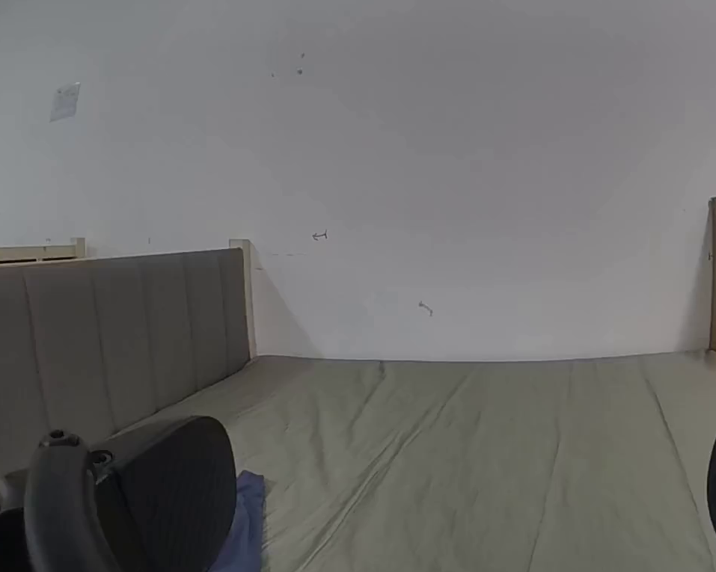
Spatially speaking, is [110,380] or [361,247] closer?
[110,380]

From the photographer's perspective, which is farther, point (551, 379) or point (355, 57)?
point (355, 57)

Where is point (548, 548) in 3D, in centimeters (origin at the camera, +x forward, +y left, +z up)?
(44.3, -21.4, -34.5)

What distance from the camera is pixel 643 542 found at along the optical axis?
1.305ft

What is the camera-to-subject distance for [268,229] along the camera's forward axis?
141.0 cm

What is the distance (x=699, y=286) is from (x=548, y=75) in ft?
2.76

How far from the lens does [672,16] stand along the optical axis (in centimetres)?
91.8

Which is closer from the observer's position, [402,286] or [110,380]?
[110,380]

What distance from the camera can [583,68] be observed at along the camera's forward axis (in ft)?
3.44

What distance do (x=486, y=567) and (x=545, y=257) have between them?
3.107 ft

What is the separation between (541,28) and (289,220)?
102.1 cm

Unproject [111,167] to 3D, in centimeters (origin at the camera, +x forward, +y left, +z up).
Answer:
(159.2, 106.4, 43.8)

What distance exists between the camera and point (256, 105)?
1372 millimetres

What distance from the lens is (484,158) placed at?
1181 mm

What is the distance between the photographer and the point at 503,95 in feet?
3.73

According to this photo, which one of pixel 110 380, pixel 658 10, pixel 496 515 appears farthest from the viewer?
pixel 658 10

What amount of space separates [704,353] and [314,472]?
115.8 cm

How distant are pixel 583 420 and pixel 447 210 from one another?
2.367 ft

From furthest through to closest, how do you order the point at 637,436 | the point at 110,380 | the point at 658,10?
the point at 658,10 > the point at 110,380 > the point at 637,436

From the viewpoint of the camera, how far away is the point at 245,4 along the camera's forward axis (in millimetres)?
1344

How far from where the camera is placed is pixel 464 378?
1115 mm

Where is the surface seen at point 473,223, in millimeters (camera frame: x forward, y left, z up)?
(1218, -339, 185)

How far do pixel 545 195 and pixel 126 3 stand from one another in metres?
1.98
